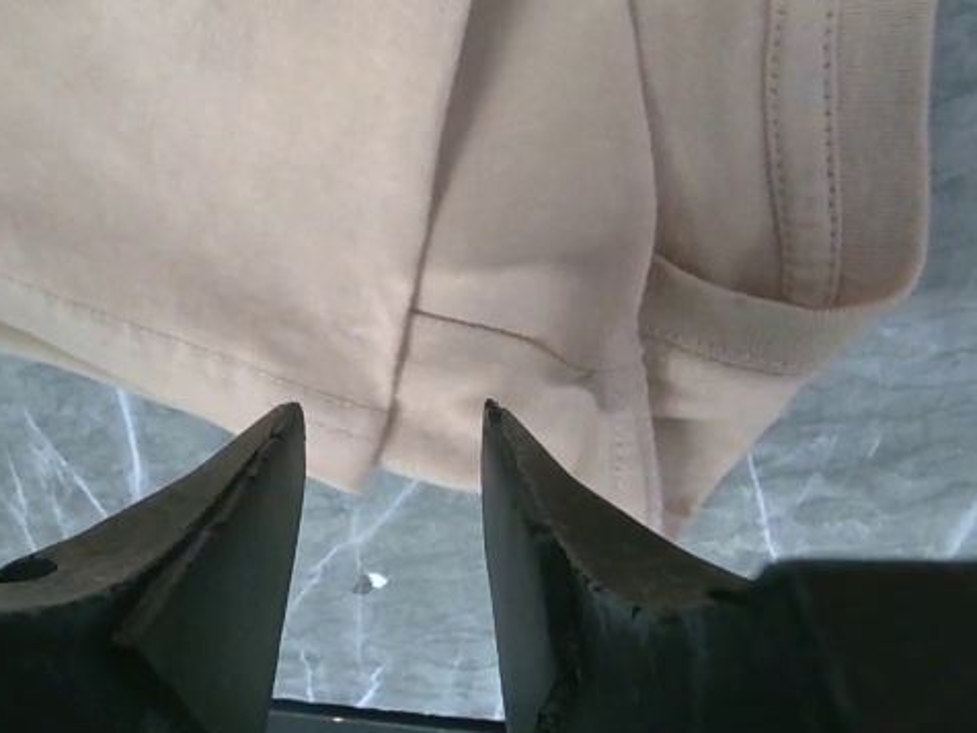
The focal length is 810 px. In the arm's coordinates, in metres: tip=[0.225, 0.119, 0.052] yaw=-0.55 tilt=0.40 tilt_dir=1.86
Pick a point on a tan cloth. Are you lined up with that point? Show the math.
Tan cloth: at (386, 134)
Spot straight below the gripper: (437, 334)
Gap right in the image ≈ -0.011 m
Gap up in the image ≈ 0.043 m
Image right, in the arm's axes = (cos(yaw), sin(yaw)) = (cos(-0.55), sin(-0.55)) = (0.853, -0.523)
Image up, in the arm's axes = (-sin(yaw), cos(yaw)) = (0.523, 0.853)
Move = gap right · image right + gap up · image up = -0.011 · (0.853, -0.523) + 0.043 · (0.523, 0.853) = (0.013, 0.042) m
Target = tip + move = (0.225, 0.119) + (0.013, 0.042) = (0.238, 0.161) m
Distance to move = √(0.013² + 0.042²) = 0.044 m
Lined up (within 0.02 m)? 0.044 ≥ 0.02, so no
